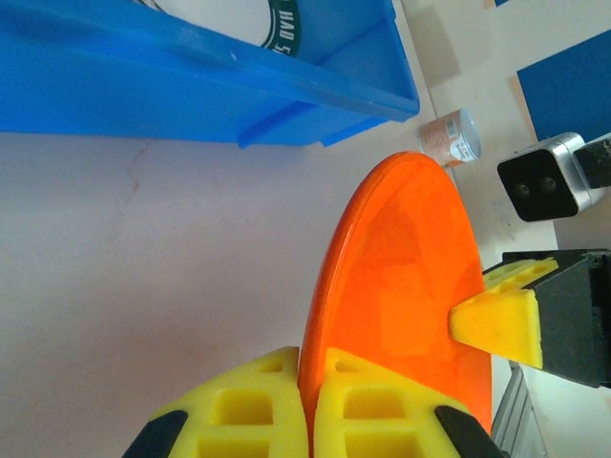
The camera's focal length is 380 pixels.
**Question:** Which side of the fingers is the orange plate at x=401, y=277 on, and how far over?
A: left: 37 mm
B: right: 37 mm
**Answer:** B: right: 37 mm

**Question:** Depth of the orange plate at x=401, y=277 from the viewer?
A: 56 mm
B: 153 mm
C: 93 mm
**Answer:** B: 153 mm

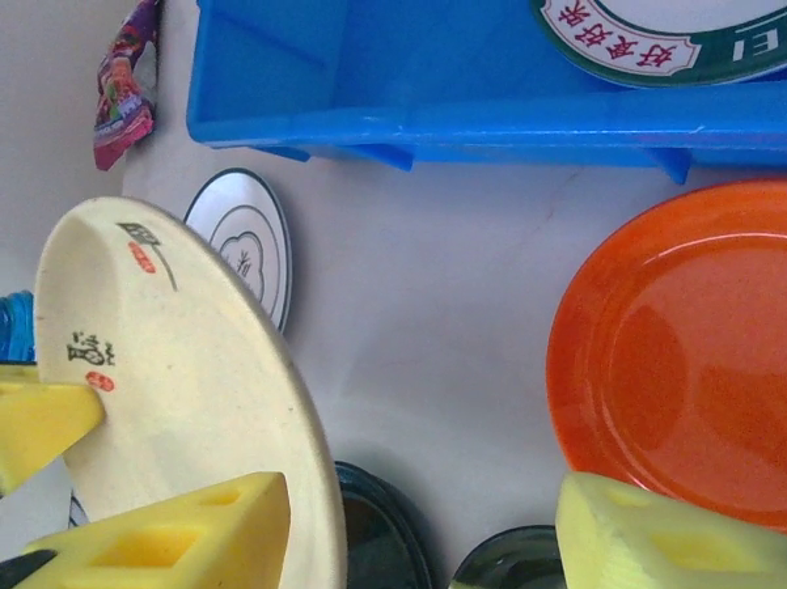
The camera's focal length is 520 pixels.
**Question:** Which side of the fingers is the cream plate at x=172, y=394 on, and how far over?
A: right: 85 mm
B: left: 85 mm
**Answer:** B: left: 85 mm

**Question:** Depth of the cream plate at x=172, y=394 from the viewer?
A: 118 mm
B: 174 mm
**Answer:** B: 174 mm

